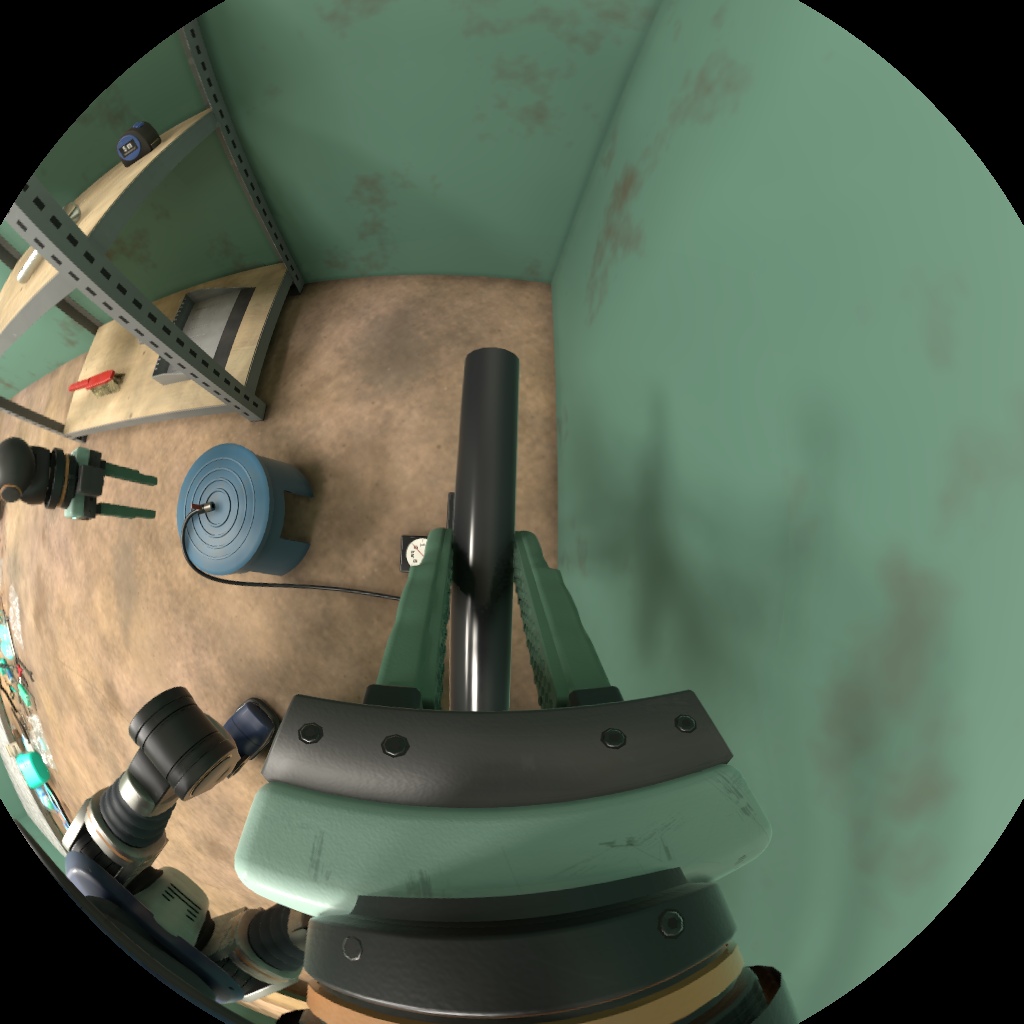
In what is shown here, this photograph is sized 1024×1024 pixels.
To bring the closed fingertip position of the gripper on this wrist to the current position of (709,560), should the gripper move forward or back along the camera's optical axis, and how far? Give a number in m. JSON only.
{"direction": "forward", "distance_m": 0.070}

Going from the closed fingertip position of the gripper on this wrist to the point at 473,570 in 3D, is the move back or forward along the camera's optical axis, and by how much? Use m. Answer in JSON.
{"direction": "back", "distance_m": 0.025}

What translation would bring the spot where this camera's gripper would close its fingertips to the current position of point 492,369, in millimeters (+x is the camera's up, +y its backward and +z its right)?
(81, 14, 5)

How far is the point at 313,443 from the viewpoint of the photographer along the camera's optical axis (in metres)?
0.642

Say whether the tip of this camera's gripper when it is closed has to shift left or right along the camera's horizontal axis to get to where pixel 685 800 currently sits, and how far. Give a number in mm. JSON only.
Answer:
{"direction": "right", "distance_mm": 41}

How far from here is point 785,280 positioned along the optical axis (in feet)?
0.449

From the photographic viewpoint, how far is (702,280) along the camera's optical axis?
22.0 centimetres

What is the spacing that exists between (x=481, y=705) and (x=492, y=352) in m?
0.158

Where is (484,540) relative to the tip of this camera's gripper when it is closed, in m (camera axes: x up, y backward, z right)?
(0.004, 0.023, 0.003)

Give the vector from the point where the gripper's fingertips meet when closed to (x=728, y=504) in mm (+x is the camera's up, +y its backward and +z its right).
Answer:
(21, -51, 167)

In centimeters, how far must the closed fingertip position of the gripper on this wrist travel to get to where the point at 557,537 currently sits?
53.0

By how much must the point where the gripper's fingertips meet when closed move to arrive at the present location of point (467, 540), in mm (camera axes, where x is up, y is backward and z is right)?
(4, 22, -4)

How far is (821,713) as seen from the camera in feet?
0.371

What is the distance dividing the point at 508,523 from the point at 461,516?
0.020m

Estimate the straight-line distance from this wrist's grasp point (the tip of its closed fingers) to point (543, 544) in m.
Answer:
0.521

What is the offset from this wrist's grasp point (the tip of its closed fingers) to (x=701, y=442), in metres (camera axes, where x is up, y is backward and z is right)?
(0.071, -0.082, 0.164)

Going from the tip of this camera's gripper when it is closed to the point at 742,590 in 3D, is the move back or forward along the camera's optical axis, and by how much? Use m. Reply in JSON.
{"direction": "forward", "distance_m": 0.030}

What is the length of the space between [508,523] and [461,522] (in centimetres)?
2.0

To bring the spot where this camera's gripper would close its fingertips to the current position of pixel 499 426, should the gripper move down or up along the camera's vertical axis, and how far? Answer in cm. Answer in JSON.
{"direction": "up", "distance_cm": 5.3}

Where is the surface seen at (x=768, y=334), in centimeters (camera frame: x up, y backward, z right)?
(11.3, -16.3, 16.3)
